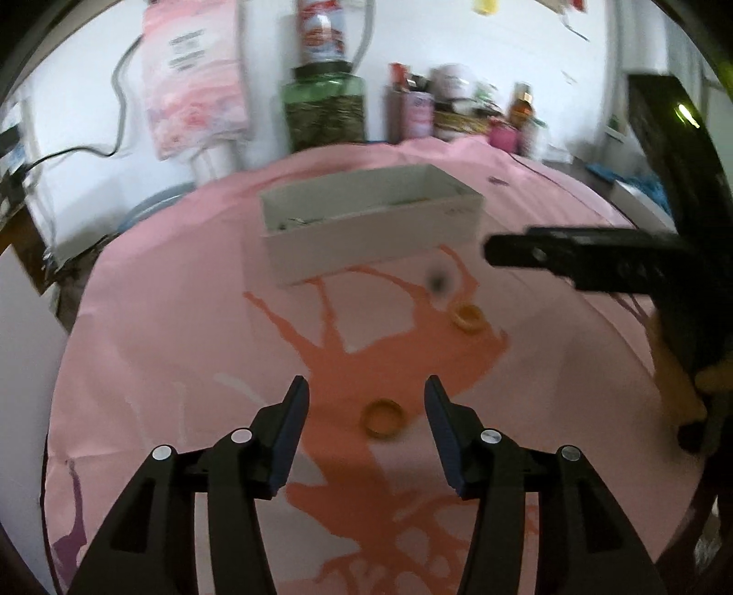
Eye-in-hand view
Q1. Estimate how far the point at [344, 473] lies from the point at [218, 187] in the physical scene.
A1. around 34.1 cm

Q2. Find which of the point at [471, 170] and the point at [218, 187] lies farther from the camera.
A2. the point at [471, 170]

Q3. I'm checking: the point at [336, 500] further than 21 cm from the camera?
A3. no

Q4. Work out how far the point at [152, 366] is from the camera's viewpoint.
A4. around 16.0 cm

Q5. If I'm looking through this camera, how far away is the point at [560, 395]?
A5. around 13.7 cm

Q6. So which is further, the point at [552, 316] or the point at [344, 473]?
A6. the point at [552, 316]

